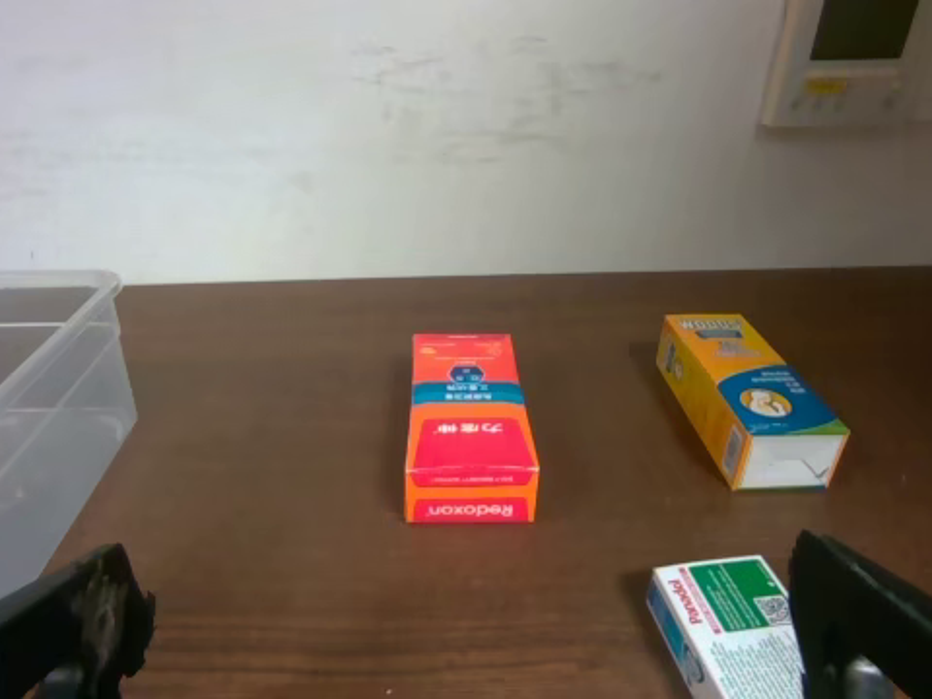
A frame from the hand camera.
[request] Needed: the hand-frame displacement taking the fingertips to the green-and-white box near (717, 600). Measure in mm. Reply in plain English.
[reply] Should be 117 mm to the right, 135 mm down and 125 mm forward.
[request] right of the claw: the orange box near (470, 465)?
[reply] yes
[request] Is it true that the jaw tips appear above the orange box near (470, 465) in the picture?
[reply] No.
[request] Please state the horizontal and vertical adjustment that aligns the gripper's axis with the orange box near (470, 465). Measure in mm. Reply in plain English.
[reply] Aligning the claw with the orange box near (470, 465) in the tool frame takes 16 mm to the right and 117 mm down.
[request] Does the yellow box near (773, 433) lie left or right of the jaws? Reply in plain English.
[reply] Right, judging by the image.
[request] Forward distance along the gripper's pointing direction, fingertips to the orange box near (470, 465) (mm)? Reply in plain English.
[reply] 196 mm ahead.
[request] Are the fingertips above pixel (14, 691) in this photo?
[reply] Yes.
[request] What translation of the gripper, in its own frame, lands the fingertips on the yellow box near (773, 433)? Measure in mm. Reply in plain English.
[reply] In the end effector's own frame, reaching the yellow box near (773, 433) takes a move of 179 mm to the right, 111 mm down and 217 mm forward.
